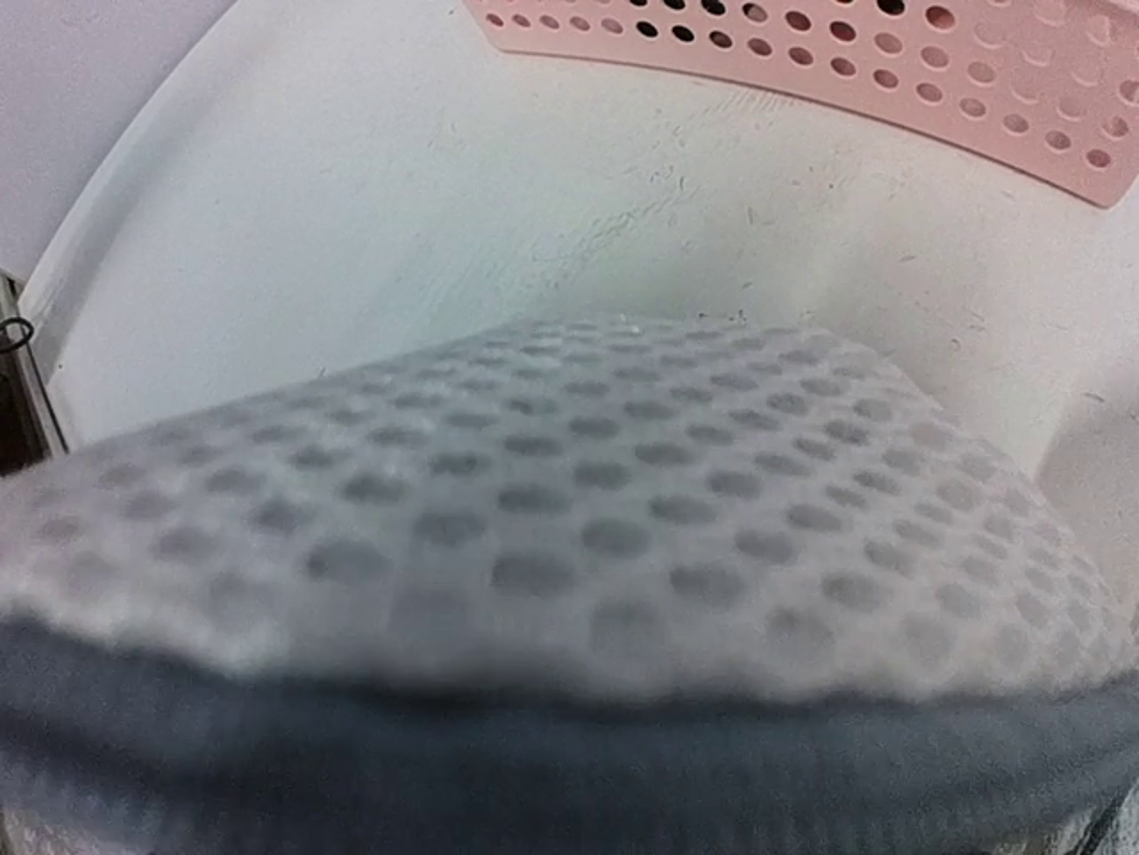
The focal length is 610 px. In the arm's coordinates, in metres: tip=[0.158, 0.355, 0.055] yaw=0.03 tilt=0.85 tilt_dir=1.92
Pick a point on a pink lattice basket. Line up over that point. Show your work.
Pink lattice basket: pixel (1025, 84)
Spot straight below the gripper: (643, 697)
Gap right in the image ≈ 0.136 m
Gap up in the image ≈ 0.148 m
Image right, in the arm's axes = (cos(yaw), sin(yaw)) = (cos(0.03), sin(0.03)) = (1.000, 0.030)
Image up, in the arm's axes = (-sin(yaw), cos(yaw)) = (-0.030, 1.000)
Move = gap right × image right + gap up × image up = 0.136 × (1.000, 0.030) + 0.148 × (-0.030, 1.000) = (0.132, 0.152) m
Target = tip + move = (0.158, 0.355) + (0.132, 0.152) = (0.290, 0.507) m
Distance to move = √(0.132² + 0.152²) = 0.201 m
Lined up before the move (within 0.02 m)? 0.201 ≥ 0.02, so no
